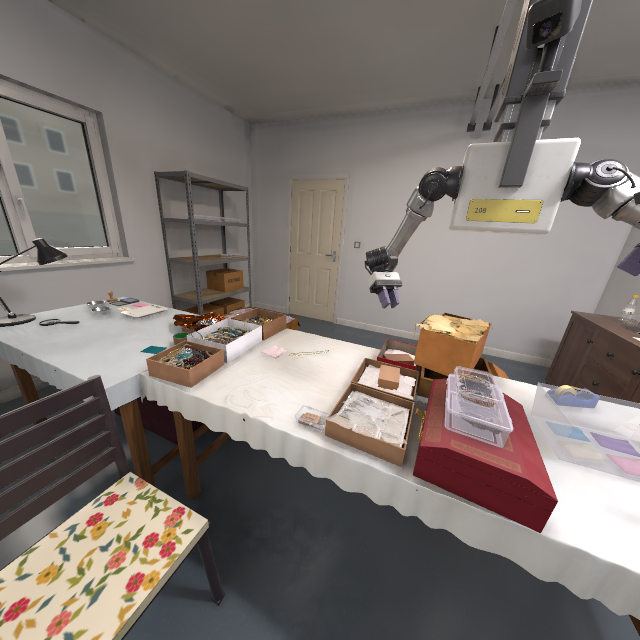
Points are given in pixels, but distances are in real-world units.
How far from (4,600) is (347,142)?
13.145ft

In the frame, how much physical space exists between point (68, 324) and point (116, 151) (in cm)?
174.5

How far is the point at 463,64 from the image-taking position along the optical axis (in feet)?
6.780

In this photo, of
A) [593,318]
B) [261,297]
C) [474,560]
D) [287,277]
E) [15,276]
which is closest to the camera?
[474,560]

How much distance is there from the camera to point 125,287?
249.0cm

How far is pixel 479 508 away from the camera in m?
0.588

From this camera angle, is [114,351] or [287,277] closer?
[114,351]

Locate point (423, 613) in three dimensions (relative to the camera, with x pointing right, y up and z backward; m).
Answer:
(0.394, -1.118, -0.960)

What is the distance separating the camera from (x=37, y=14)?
168.1 centimetres

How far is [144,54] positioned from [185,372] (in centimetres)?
300.9

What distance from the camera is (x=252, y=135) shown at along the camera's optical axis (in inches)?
142.12

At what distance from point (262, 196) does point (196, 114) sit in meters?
1.197

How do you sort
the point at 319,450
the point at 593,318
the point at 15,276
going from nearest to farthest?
1. the point at 319,450
2. the point at 15,276
3. the point at 593,318

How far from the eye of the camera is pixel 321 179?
3.403 m

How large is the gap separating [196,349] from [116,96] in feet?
8.376

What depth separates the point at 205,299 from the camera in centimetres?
287.9

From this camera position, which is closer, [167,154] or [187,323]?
[187,323]

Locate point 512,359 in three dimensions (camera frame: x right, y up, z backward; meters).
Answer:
(2.362, -0.485, -3.095)

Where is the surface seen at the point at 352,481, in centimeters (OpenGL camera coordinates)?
(9.1, -45.5, -71.0)

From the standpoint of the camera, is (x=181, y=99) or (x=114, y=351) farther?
(x=181, y=99)

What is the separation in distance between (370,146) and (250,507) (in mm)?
3672

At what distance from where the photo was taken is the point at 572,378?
2.140 metres

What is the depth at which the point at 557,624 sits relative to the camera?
955 millimetres
